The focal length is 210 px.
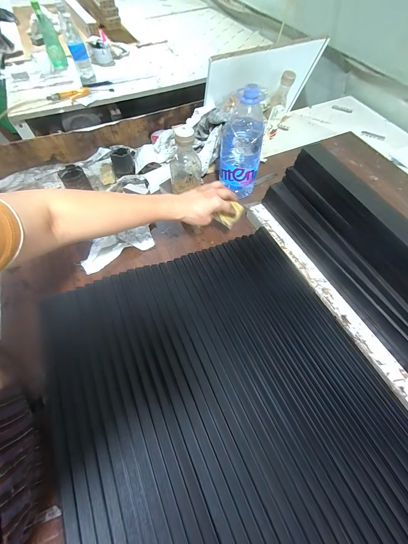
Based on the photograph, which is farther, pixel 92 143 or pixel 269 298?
pixel 92 143

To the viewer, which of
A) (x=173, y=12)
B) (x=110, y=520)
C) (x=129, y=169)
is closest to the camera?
(x=110, y=520)

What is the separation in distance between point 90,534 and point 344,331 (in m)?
0.498

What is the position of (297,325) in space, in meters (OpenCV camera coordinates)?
(0.184, 0.104, 0.420)

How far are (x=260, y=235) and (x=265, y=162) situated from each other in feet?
1.069

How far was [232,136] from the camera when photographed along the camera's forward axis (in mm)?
525

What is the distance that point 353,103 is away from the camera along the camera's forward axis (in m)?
0.873

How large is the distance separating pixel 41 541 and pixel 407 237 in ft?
2.220

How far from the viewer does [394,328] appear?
36.9 cm

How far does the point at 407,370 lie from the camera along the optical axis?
37.5cm

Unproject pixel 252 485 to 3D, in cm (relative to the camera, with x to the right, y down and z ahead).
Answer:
(7.2, 31.5, 31.6)

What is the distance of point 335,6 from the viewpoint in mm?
840

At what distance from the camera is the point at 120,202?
0.340m

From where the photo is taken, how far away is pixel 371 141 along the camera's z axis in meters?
0.762

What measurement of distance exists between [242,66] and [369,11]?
59.8cm

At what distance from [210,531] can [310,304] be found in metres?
0.381

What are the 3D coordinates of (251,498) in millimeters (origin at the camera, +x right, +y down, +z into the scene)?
(67, 325, 306)

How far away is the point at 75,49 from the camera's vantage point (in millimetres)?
900

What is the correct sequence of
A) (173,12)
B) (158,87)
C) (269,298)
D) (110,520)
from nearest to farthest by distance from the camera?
1. (110,520)
2. (269,298)
3. (158,87)
4. (173,12)

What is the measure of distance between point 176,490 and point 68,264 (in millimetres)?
483

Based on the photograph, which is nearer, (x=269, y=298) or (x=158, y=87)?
(x=269, y=298)

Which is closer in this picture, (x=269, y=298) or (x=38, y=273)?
(x=269, y=298)

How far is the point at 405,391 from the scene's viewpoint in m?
0.362
